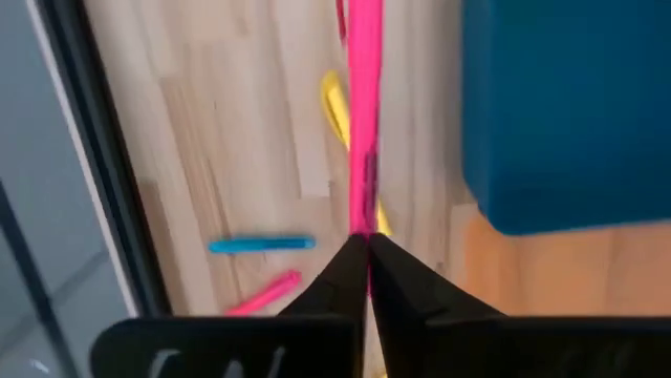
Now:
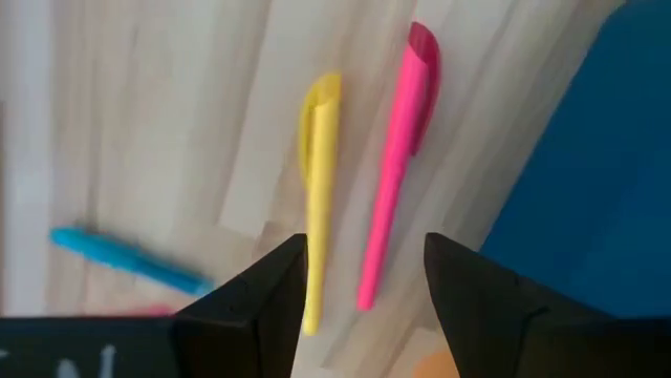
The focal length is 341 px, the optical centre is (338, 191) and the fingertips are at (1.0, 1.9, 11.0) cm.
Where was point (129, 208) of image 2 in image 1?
[246, 213]
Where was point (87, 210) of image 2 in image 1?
[221, 228]
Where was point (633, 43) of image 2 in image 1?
out of view
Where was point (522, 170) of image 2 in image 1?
[462, 93]
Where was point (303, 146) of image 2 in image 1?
[332, 121]
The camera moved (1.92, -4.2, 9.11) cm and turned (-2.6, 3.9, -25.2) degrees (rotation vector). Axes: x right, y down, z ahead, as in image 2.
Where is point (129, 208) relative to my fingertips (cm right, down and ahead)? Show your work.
In image 1: (246, 213)
Lens distortion: small
Without the rotation = (246, 213) rotated by (2.6, -3.9, 25.2) degrees = (224, 151)
Shift in x = 224 - 129 = 95 px
Pixels from centre = 224 - 338 = -114 px
Depth = (focal length · move right - pixels from centre · move ahead) / shift = (341 · 1.92 - (-114) · 9.11) / 95 = (654.72 - (-1038.54)) / 95 = 1693.26 / 95 = 17.8 cm
Right of the camera = (x - centre x) · depth / focal length = (129 - 338) · 17.8 / 341 = -10.9 cm
Down from the camera = (y - centre y) · depth / focal length = (208 - 191) · 17.8 / 341 = 0.9 cm
Offset = (right, down, depth) - fingertips = (-10.9, 0.9, 17.8) - (1.0, 1.9, 11.0) = (-11.9, -1.0, 6.8) cm
Would closing now pinch that exact spot? no
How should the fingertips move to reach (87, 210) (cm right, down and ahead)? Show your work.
In image 1: (221, 228)
Lens distortion: small
Without the rotation = (221, 228) rotated by (2.6, -3.9, 25.2) degrees = (194, 154)
Shift in x = 194 - 87 = 107 px
Pixels from centre = 194 - 338 = -144 px
Depth = (focal length · move right - pixels from centre · move ahead) / shift = (341 · 1.92 - (-144) · 9.11) / 107 = (654.72 - (-1311.84)) / 107 = 1966.56 / 107 = 18.4 cm
Right of the camera ≈ -13.8 cm
Down from the camera ≈ 1.0 cm
Offset = (right, down, depth) - fingertips = (-13.8, 1.0, 18.4) - (1.0, 1.9, 11.0) = (-14.8, -0.9, 7.4) cm
Would closing now pinch that exact spot? no
